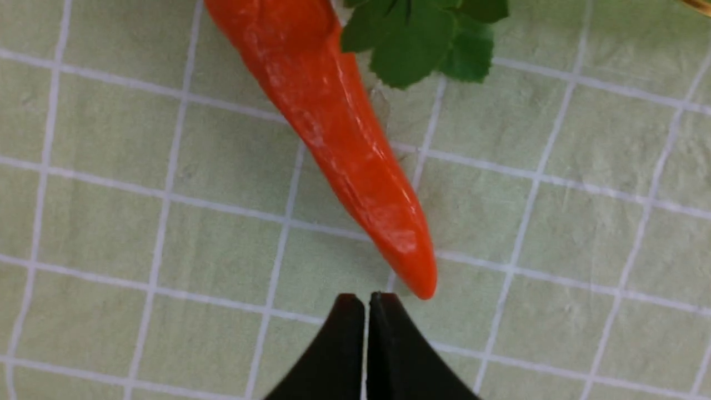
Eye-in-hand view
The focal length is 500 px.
1. is the spot at [238, 120] closer than 100 mm to the camera
Answer yes or no.
No.
2. is the spot at [447, 323] closer than 400 mm to the camera
Answer yes or no.
Yes.
3. is the spot at [8, 370] closer than 120 mm to the camera
Answer yes or no.
No.
4. is the spot at [273, 300] closer than 90 mm to the camera
Answer yes or no.
No.
